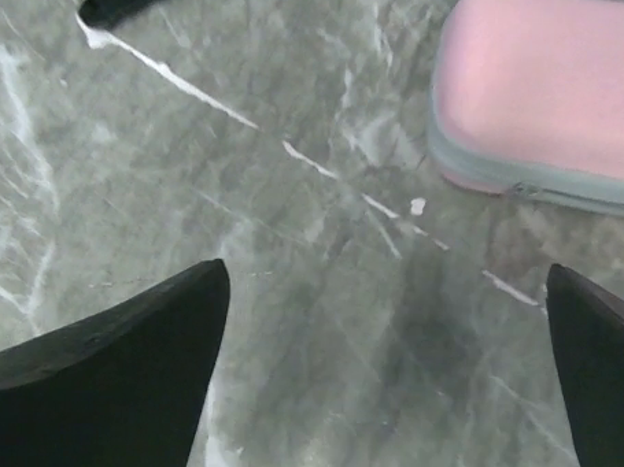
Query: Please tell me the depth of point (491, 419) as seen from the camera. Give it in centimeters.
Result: 21.6 centimeters or so.
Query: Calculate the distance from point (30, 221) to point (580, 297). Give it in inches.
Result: I get 8.7 inches.
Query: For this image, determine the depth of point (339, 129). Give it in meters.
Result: Estimated at 0.253 meters.
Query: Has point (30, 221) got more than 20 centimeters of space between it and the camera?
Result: Yes
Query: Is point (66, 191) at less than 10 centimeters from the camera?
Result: No
